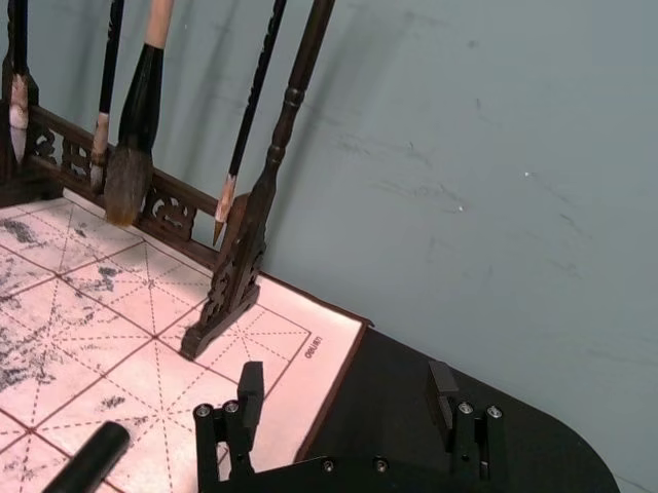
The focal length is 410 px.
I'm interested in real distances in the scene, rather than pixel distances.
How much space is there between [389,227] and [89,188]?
0.278 meters

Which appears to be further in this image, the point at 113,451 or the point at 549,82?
the point at 549,82

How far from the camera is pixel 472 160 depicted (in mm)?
365

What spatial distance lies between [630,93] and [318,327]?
12.98 inches

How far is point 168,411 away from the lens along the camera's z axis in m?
0.267

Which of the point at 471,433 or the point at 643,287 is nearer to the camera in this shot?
the point at 471,433

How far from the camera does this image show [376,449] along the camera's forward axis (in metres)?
0.299

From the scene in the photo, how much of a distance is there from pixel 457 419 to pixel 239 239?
208mm

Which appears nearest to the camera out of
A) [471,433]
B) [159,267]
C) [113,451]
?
[471,433]

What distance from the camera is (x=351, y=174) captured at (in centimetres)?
39.8

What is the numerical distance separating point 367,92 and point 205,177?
0.640 feet

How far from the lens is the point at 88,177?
1.170ft

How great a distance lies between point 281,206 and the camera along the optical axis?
1.404ft

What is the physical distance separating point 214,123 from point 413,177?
0.211 metres

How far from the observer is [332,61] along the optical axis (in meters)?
0.368

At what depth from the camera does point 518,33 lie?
324mm

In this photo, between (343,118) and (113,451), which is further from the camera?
(343,118)

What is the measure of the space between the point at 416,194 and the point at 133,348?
277 mm

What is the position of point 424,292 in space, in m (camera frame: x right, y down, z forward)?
(0.100, 0.047, 0.416)

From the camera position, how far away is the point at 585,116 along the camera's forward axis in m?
0.330

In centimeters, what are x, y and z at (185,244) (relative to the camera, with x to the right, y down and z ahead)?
(-11.8, -0.1, 33.9)

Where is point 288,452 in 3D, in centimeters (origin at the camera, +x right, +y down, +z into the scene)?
(-2.6, 13.9, 27.2)

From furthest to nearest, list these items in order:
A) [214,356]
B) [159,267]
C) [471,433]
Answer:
[159,267], [214,356], [471,433]
